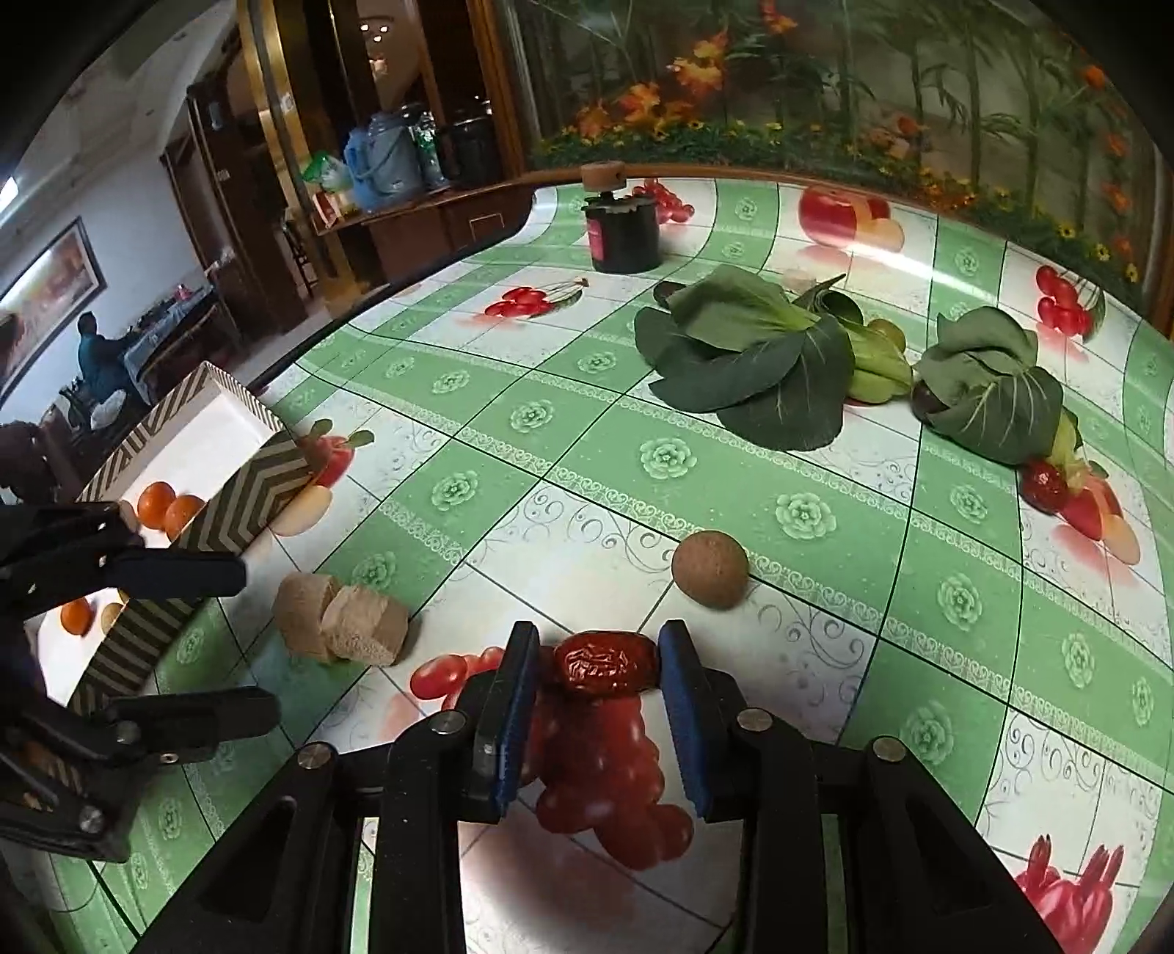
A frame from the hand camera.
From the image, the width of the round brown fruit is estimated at 24mm.
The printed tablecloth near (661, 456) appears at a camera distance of 176mm.
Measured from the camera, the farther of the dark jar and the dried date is the dark jar.
